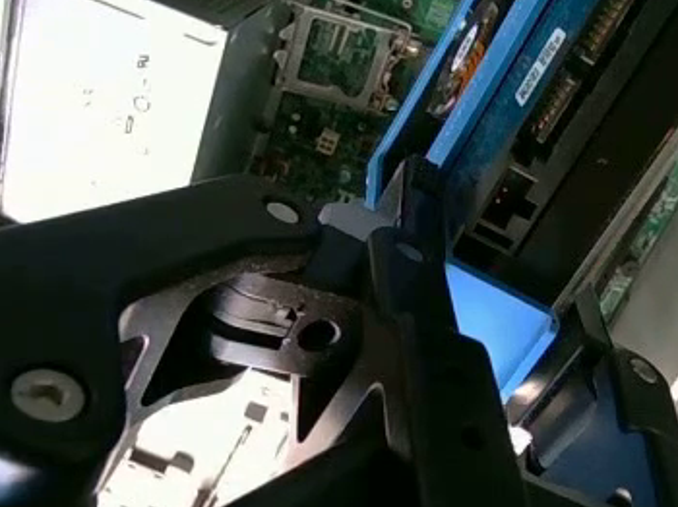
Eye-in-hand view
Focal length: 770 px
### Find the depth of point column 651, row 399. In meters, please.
Somewhere near 0.116 meters.

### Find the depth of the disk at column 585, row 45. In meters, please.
Somewhere near 0.130 meters.

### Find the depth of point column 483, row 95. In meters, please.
Somewhere near 0.149 meters.

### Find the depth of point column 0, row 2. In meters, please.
Somewhere near 0.302 meters.

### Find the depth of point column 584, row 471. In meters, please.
Somewhere near 0.114 meters.

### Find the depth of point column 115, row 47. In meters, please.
Somewhere near 0.313 meters.

